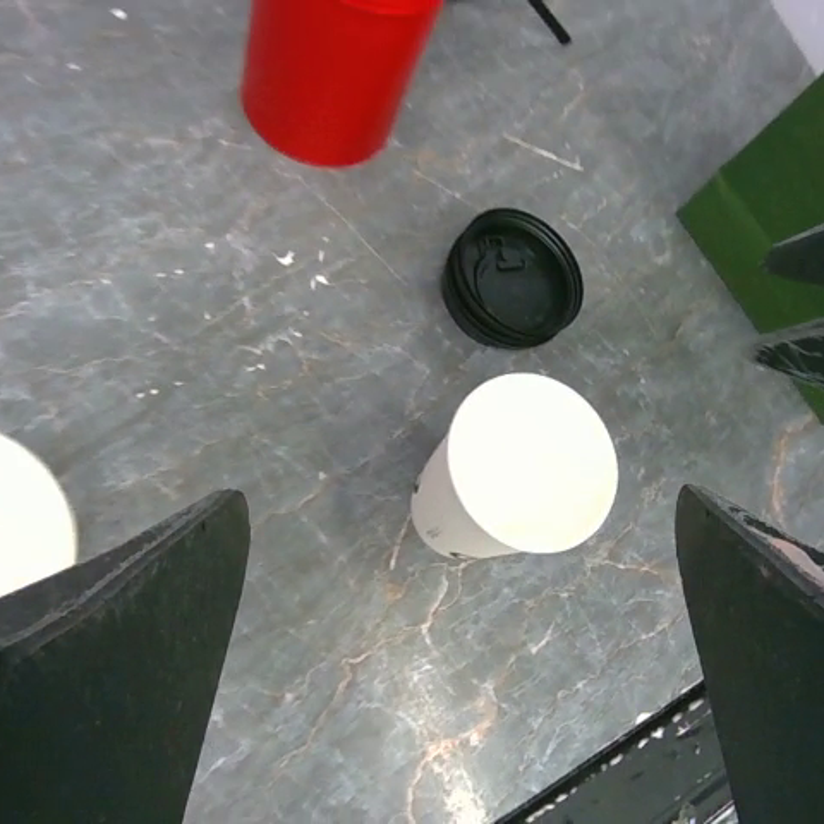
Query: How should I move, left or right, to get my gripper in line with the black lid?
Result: right
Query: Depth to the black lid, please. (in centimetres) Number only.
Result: 49.3
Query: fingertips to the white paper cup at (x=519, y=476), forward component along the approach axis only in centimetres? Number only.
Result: 12.4
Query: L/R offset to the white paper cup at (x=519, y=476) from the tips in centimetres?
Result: 2.8 to the right
